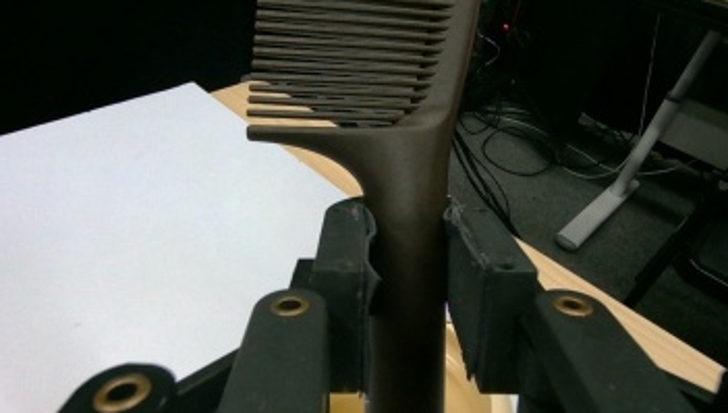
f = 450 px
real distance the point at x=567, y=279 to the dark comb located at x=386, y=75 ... 362 mm
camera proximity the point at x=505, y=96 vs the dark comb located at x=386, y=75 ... The dark comb located at x=386, y=75
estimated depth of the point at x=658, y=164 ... 1542 mm
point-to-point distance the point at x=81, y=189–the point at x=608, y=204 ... 1492 mm
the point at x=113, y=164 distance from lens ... 411 mm
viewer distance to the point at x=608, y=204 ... 1456 mm
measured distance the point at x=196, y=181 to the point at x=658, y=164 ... 1635 mm
